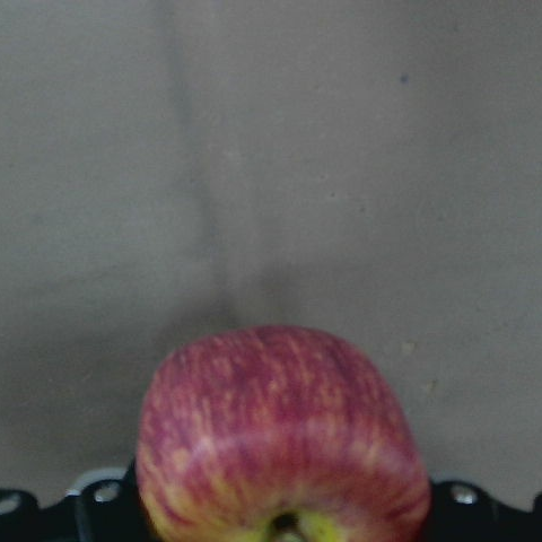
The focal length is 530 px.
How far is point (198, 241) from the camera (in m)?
0.159
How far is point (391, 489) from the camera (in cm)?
10.2
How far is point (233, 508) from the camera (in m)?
0.100
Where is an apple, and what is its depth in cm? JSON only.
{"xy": [276, 439], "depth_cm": 10.0}
